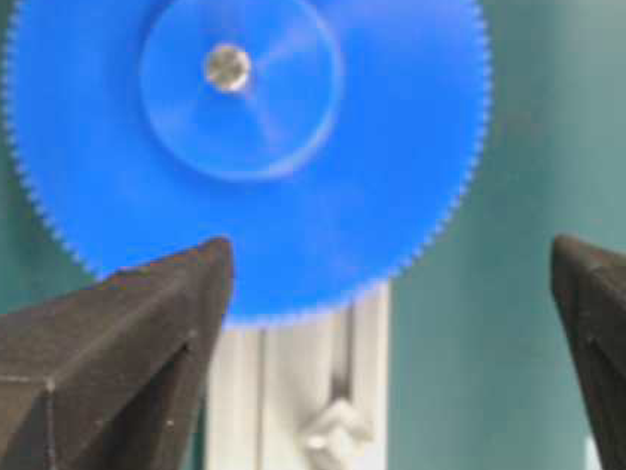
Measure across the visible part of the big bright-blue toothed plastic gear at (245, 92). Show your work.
Real size ~ 15.6 cm
Endpoints: (5, 92), (489, 92)
Size in pixels = 489 - 5 = 484 px
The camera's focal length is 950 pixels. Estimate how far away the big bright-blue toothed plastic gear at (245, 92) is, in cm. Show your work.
Distance = focal length * real size / size in pixels = 950 * 15.6 / 484 = 30.6 cm
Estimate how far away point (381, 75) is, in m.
0.30
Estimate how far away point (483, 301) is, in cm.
34.9
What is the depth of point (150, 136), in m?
0.30
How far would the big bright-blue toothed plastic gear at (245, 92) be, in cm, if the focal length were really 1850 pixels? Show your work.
Distance = focal length * real size / size in pixels = 1850 * 15.6 / 484 = 59.6 cm
